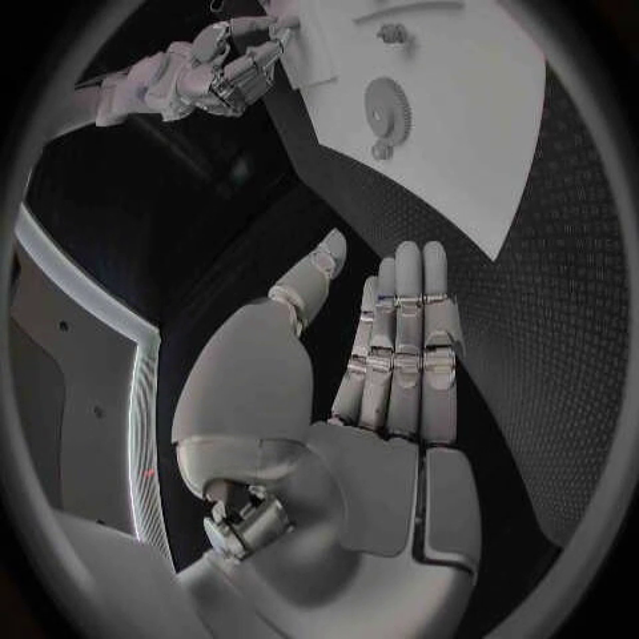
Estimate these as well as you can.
Is the spot at pixel (447, 163) or the spot at pixel (313, 175) the nearer one?
Closer: the spot at pixel (447, 163)
Is it more than 50 mm from the camera to the spot at pixel (457, 148)? Reply YES or NO.
YES
Depth check: which is nearer the camera, the spot at pixel (433, 234) or the spot at pixel (176, 245)?
The spot at pixel (433, 234).
How far does the camera sit from the spot at pixel (256, 240)?
Roughly 1418 mm.
Depth reading at the spot at pixel (474, 294)?
The depth is 180 mm.
Between the spot at pixel (176, 245) and the spot at pixel (433, 234), what's the distance?
Close to 1609 mm.
